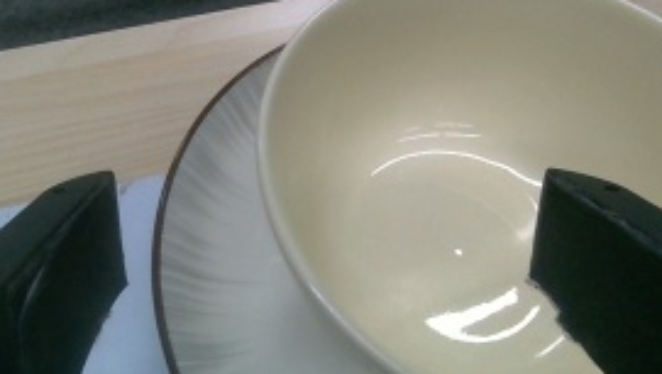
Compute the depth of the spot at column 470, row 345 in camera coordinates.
6.4 inches.
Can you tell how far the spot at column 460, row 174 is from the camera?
7.4 inches.
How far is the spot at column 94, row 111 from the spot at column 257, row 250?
4.4 inches.
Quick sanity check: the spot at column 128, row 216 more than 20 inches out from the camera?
Nope.
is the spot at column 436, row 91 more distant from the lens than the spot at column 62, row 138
Nope.
